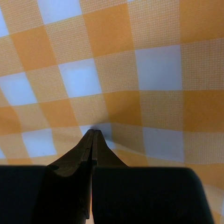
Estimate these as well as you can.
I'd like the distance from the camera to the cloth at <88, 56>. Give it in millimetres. 115 mm.
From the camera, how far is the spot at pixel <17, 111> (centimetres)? 14.6 cm.
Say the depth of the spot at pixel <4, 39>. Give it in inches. 4.7 in.
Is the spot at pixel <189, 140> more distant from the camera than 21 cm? No.
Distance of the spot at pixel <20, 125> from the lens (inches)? 6.0 in.
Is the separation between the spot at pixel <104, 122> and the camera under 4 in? No.
